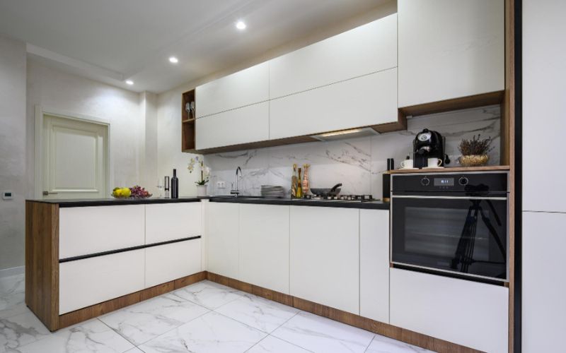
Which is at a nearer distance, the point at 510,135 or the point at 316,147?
the point at 510,135

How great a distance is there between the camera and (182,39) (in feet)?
10.1

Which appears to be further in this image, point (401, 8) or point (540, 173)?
point (401, 8)

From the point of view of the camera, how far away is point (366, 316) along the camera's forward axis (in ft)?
6.32

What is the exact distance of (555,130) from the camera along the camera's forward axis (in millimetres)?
1376

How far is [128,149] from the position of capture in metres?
4.48

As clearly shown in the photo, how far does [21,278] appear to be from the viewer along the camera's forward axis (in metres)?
3.09

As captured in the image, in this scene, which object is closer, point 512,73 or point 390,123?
point 512,73

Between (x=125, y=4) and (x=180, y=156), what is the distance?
7.14 feet

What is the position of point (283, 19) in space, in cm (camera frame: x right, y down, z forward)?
(0, -156, 266)

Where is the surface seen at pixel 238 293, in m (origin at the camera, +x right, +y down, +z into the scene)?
(-0.44, 1.14, 2.63)

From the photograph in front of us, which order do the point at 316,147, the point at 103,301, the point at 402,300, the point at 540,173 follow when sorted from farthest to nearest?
the point at 316,147 → the point at 103,301 → the point at 402,300 → the point at 540,173

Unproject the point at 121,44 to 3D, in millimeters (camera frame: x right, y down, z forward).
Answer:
(-1956, -1605, 3254)

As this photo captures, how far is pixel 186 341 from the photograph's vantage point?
1.80m

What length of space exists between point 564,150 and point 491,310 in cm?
93

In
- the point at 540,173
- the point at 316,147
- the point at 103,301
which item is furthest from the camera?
the point at 316,147

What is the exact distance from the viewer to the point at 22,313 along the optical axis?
85.9 inches

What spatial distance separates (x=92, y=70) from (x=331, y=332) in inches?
174

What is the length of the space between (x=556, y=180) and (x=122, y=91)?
5.29 m

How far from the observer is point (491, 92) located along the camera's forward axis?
169cm

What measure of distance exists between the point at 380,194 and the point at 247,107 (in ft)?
5.38

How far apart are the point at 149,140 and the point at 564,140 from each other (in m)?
4.89

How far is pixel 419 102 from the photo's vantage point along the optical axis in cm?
192
